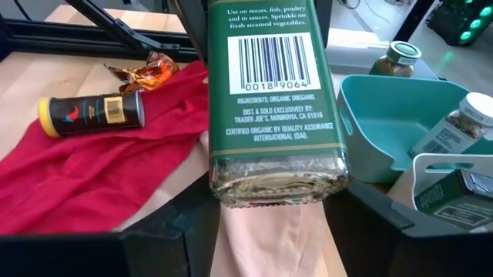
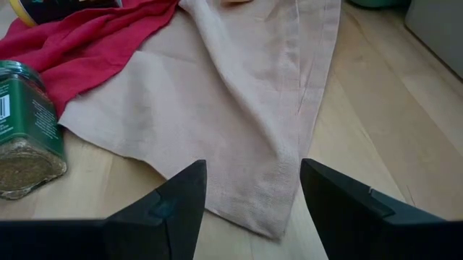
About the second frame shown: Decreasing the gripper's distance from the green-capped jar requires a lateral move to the left.
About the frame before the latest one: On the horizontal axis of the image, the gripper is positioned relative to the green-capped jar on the left.
